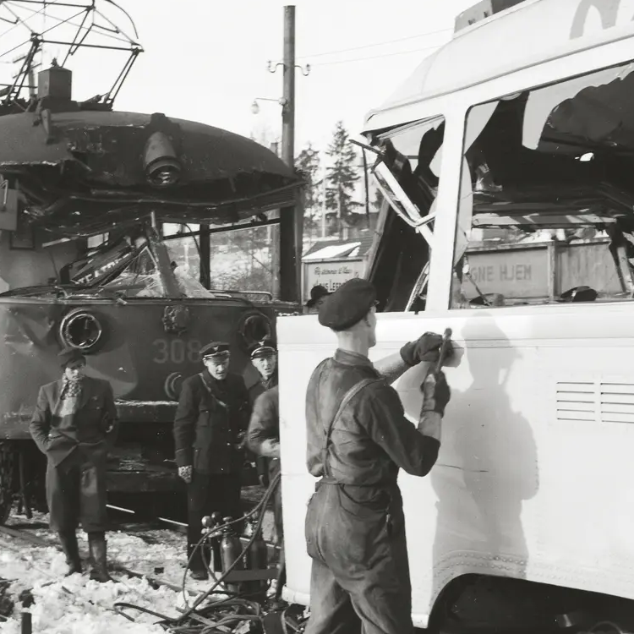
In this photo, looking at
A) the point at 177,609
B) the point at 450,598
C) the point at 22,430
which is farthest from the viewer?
the point at 22,430

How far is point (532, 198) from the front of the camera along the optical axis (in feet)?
15.4

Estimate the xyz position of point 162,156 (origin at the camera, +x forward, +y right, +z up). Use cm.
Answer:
(949, -128, 133)

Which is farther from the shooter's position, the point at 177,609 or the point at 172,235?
the point at 172,235

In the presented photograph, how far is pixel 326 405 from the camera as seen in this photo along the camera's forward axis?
393 cm

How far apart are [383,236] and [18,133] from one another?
5.50 meters

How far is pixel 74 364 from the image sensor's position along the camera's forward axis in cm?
788

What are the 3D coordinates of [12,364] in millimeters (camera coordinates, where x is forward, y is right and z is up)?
(9028, -2385, -373)

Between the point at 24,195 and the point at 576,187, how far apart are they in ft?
19.0

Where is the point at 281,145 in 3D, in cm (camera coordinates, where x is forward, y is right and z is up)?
(1901, -58, 285)

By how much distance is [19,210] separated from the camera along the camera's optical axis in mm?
9369

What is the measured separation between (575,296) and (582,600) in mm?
1049

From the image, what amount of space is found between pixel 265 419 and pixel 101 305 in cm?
286

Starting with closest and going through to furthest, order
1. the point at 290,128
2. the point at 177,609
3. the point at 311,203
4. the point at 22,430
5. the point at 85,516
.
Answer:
the point at 177,609
the point at 85,516
the point at 22,430
the point at 290,128
the point at 311,203

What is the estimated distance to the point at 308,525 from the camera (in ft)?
13.2

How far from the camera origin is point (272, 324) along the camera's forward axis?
32.8 ft

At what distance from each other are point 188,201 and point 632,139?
627 cm

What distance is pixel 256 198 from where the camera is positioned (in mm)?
10326

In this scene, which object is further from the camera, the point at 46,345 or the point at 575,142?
the point at 46,345

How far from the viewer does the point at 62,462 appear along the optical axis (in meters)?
7.82

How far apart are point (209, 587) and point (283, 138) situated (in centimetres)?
1252

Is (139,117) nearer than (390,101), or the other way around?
(390,101)

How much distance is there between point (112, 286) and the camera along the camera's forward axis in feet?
30.9
